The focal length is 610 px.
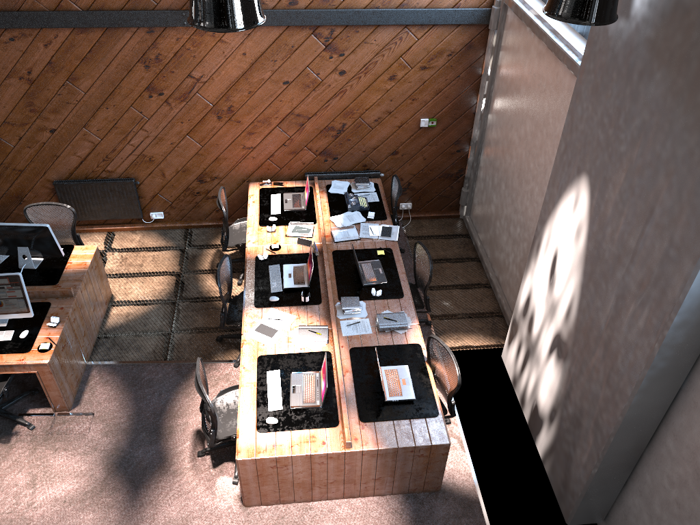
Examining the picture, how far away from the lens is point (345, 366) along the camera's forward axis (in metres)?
5.56

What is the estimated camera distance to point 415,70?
732 centimetres

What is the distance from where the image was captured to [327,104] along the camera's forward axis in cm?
748

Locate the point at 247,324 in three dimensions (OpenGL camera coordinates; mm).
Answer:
(-1002, -607, -5945)

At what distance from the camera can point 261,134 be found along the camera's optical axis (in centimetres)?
764

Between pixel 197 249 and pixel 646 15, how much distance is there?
5.94 m

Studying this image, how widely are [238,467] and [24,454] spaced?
2.24 metres

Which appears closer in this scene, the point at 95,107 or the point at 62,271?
the point at 62,271

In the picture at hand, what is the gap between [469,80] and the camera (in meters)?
7.47

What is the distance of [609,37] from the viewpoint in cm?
407

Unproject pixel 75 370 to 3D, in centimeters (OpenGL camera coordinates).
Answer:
(-278, -109, -613)

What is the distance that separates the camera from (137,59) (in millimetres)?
6902

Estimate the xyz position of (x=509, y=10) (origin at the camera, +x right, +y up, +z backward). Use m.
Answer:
(1.77, 2.79, -6.71)

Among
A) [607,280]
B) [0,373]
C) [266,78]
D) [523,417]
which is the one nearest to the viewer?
[607,280]

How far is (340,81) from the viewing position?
7304mm

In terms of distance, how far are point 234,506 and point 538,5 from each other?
5633 mm

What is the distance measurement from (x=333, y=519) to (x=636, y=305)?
3053 mm

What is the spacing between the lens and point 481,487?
547 cm

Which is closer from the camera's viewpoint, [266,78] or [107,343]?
[107,343]

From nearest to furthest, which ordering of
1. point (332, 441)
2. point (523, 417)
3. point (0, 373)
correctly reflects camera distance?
point (332, 441), point (0, 373), point (523, 417)

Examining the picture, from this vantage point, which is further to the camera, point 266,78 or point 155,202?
point 155,202

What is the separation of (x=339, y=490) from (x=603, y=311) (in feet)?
8.73

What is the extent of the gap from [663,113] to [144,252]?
20.9 ft
